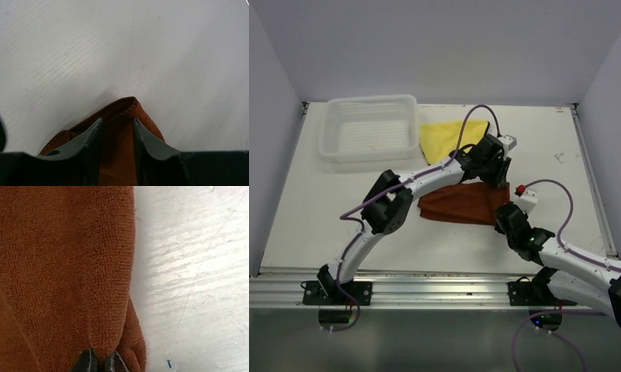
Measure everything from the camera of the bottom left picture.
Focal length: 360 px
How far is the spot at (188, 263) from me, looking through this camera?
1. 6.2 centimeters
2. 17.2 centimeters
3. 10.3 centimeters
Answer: 2
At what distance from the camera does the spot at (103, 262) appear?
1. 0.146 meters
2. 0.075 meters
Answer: 1
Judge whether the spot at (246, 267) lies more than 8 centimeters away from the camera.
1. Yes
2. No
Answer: 1
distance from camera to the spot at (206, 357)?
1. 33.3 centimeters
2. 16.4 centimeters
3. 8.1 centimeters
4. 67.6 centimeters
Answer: 2
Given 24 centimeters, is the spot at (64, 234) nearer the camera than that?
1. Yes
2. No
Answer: 1
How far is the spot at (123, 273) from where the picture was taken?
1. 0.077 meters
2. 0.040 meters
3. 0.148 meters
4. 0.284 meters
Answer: 3
